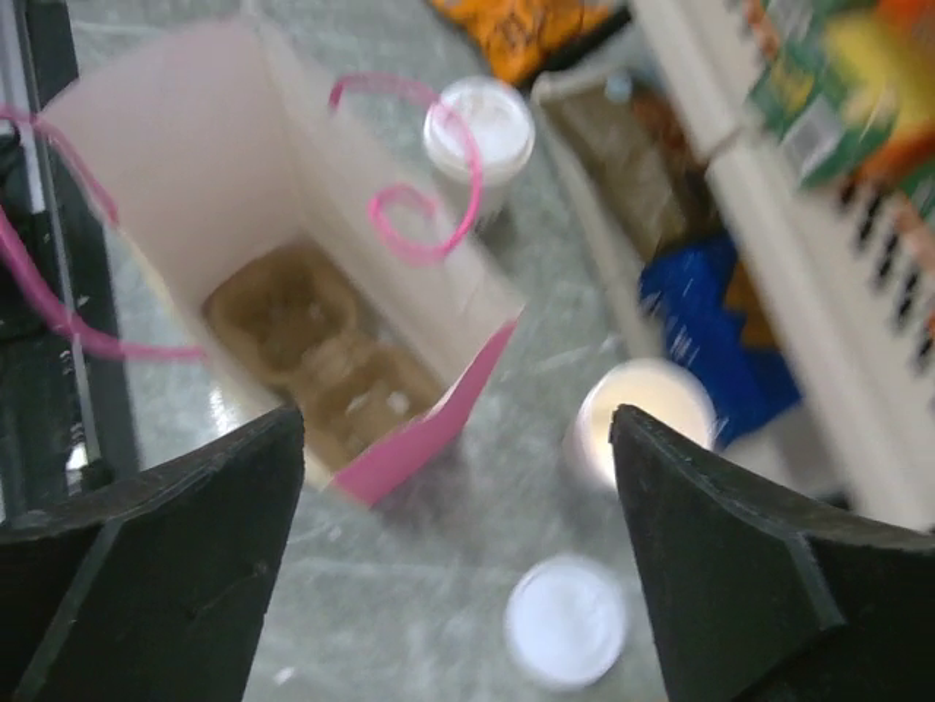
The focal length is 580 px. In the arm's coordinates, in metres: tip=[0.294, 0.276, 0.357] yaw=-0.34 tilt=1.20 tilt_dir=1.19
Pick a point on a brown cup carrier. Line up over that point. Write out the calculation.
Brown cup carrier: pixel (287, 315)
Spot straight below the gripper: (428, 502)
Error right in the picture ≈ -0.128 m
Error up in the picture ≈ 0.154 m
Picture right, in the arm's axes = (cos(yaw), sin(yaw)) = (cos(-0.34), sin(-0.34)) = (0.943, -0.333)
Picture up, in the arm's axes = (-sin(yaw), cos(yaw)) = (0.333, 0.943)
Move = error right × picture right + error up × picture up = -0.128 × (0.943, -0.333) + 0.154 × (0.333, 0.943) = (-0.069, 0.188) m
New position = tip + move = (0.294, 0.276) + (-0.069, 0.188) = (0.225, 0.464) m
Distance to move = √((-0.069)² + 0.188²) = 0.200 m
Lined up before moving (within 0.02 m)? 0.200 ≥ 0.02, so no
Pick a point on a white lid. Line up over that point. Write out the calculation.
White lid: pixel (566, 610)
Spot straight below the gripper: (428, 502)
Error right in the picture ≈ 0.111 m
Error up in the picture ≈ -0.083 m
Picture right, in the arm's axes = (cos(yaw), sin(yaw)) = (cos(-0.34), sin(-0.34)) = (0.943, -0.333)
Picture up, in the arm's axes = (-sin(yaw), cos(yaw)) = (0.333, 0.943)
Move = error right × picture right + error up × picture up = 0.111 × (0.943, -0.333) + (-0.083) × (0.333, 0.943) = (0.077, -0.115) m
New position = tip + move = (0.294, 0.276) + (0.077, -0.115) = (0.371, 0.161) m
Distance to move = √(0.077² + (-0.115)²) = 0.138 m
Lined up before moving (within 0.02 m)? 0.138 ≥ 0.02, so no
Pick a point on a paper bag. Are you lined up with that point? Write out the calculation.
Paper bag: pixel (215, 142)
Spot straight below the gripper: (428, 502)
Error right in the picture ≈ -0.133 m
Error up in the picture ≈ 0.185 m
Picture right, in the arm's axes = (cos(yaw), sin(yaw)) = (cos(-0.34), sin(-0.34)) = (0.943, -0.333)
Picture up, in the arm's axes = (-sin(yaw), cos(yaw)) = (0.333, 0.943)
Move = error right × picture right + error up × picture up = -0.133 × (0.943, -0.333) + 0.185 × (0.333, 0.943) = (-0.064, 0.219) m
New position = tip + move = (0.294, 0.276) + (-0.064, 0.219) = (0.230, 0.495) m
Distance to move = √((-0.064)² + 0.219²) = 0.228 m
Lined up (within 0.02 m)? 0.228 ≥ 0.02, so no
